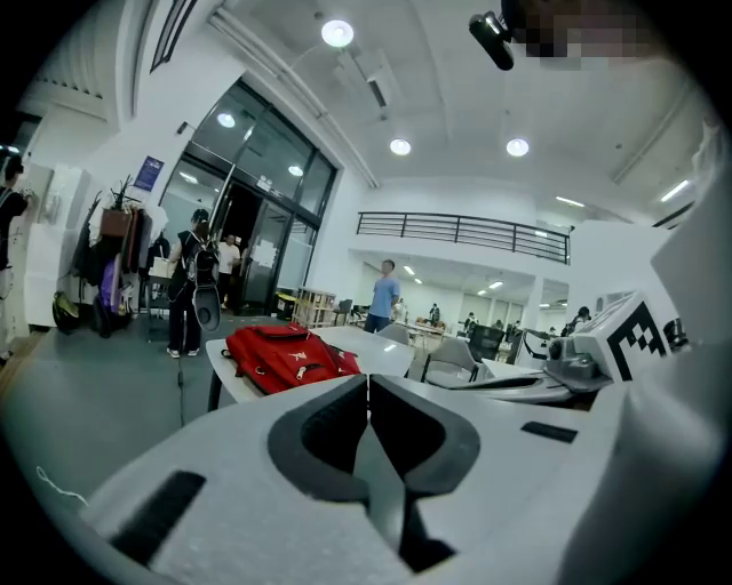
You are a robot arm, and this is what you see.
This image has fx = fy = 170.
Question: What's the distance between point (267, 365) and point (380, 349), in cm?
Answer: 73.1

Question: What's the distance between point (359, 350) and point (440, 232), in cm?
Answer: 429.3

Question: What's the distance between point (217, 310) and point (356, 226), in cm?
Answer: 461.9

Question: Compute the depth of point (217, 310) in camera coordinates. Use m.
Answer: 1.307

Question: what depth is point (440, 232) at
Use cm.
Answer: 422.7

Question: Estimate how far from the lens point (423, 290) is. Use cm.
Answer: 517.3

